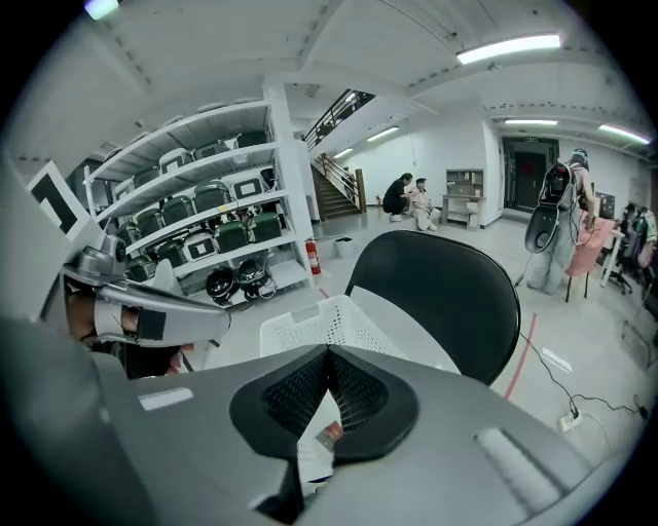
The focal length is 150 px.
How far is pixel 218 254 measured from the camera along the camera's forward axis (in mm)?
1266

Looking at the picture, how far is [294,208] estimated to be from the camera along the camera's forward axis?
1.67 metres

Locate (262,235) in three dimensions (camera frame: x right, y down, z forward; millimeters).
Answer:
(-606, -298, 1337)

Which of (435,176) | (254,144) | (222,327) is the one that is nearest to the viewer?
(222,327)

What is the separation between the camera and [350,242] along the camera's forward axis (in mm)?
2141

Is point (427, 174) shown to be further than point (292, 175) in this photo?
Yes

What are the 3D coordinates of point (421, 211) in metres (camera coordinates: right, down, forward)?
(1.837, -1.149, 2.742)

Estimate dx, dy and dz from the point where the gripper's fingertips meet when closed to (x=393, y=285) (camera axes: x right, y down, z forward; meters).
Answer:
(0.166, -0.012, 0.261)

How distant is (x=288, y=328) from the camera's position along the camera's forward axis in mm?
412

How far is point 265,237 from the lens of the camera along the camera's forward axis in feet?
4.47

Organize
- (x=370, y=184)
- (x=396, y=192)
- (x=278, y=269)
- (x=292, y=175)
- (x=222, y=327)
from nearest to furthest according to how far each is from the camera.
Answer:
(x=222, y=327) → (x=292, y=175) → (x=278, y=269) → (x=396, y=192) → (x=370, y=184)

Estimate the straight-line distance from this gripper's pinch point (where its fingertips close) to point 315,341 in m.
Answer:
0.39

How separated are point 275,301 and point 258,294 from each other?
0.22 meters

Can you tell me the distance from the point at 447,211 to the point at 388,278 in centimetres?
401.3

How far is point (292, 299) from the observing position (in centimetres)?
154.5

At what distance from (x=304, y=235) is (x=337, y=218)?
240.3cm

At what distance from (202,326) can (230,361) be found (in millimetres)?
1238

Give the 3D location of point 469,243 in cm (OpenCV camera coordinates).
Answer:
(223.7, -39.1, 196.9)

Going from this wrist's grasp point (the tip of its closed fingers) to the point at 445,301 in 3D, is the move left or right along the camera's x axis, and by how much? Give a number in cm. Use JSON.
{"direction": "right", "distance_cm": 22.1}

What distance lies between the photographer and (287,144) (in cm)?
138.9

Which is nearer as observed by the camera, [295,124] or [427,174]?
[427,174]

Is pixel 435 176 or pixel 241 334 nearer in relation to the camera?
pixel 241 334

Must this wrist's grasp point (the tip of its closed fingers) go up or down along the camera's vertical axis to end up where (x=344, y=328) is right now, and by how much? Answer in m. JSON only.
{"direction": "down", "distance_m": 0.139}

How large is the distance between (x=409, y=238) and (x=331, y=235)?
2.19 meters

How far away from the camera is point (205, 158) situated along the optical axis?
2.783ft

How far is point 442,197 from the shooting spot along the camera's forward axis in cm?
288.8

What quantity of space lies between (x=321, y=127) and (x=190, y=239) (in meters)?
6.36
